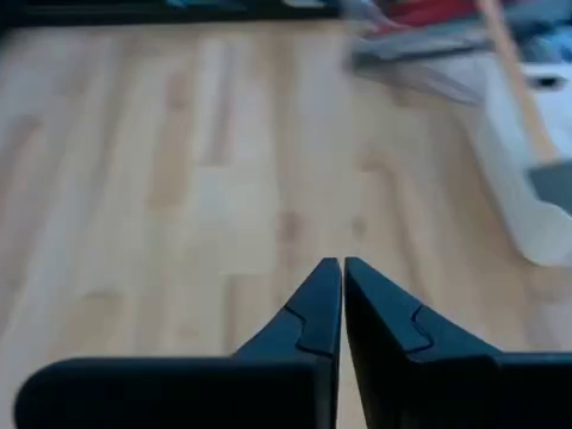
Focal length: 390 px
Need the farther of pixel (x=403, y=196) and pixel (x=118, y=340) from the camera.
=> Pixel (x=403, y=196)
Please tell me the depth of the wooden-handled spatula at (x=514, y=82) as seen from the camera.
=> 366 millimetres
What's the distance between pixel (x=287, y=114) and the wooden-handled spatula at (x=514, y=82)?
=> 243 millimetres
What's the distance from my viewpoint to pixel (x=106, y=196)?
=> 404 millimetres
Work out how far pixel (x=287, y=114) is from the camera's viewpoint.
=> 463 millimetres
